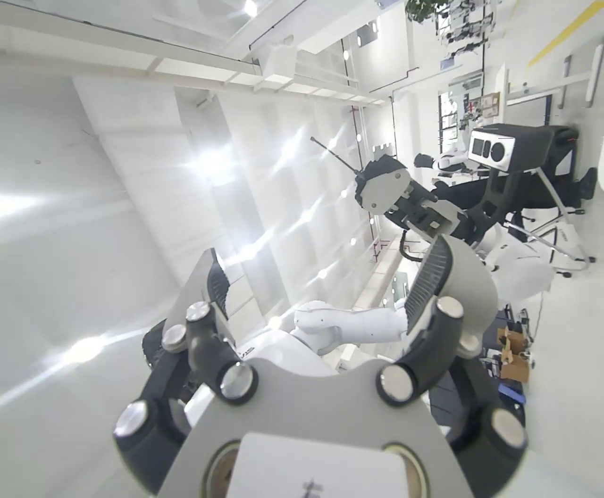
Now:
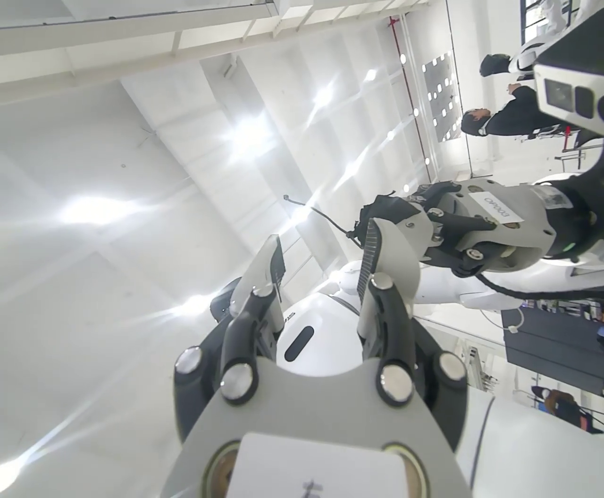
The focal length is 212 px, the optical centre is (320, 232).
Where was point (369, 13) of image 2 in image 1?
[337, 98]
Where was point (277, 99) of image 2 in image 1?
[246, 140]
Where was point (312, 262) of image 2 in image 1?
[252, 304]
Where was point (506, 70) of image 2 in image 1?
[430, 166]
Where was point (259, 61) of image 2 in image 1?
[235, 105]
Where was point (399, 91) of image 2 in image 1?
[354, 160]
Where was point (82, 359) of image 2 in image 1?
out of view
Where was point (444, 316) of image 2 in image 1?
hidden
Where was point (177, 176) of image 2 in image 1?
[109, 187]
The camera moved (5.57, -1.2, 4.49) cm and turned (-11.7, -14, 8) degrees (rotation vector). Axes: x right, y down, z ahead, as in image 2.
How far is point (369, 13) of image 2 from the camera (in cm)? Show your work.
In image 1: (337, 98)
Lens distortion: small
Corrected for the turn = (337, 98) rotated by (11.7, 14, -8) degrees = (372, 13)
Parallax in x = 372 − 369 = 3 px, too small to triangulate
Estimated depth ≈ 577.0 cm
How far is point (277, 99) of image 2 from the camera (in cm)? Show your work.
In image 1: (246, 140)
Lens distortion: small
Corrected for the turn = (246, 140) rotated by (11.7, 14, -8) degrees = (280, 100)
Parallax in x = 280 − 277 = 3 px, too small to triangulate
Estimated depth ≈ 516.0 cm
